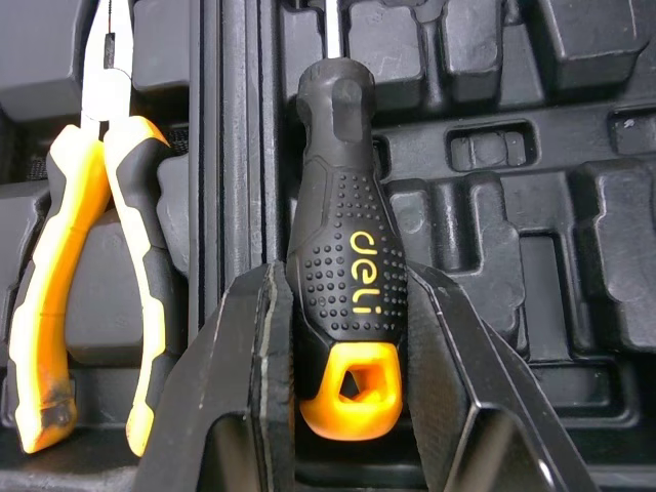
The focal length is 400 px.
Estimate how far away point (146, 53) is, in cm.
13.1
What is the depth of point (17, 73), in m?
0.143
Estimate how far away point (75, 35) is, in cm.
14.0
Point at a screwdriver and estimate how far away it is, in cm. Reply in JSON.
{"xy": [346, 277], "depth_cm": 8.1}
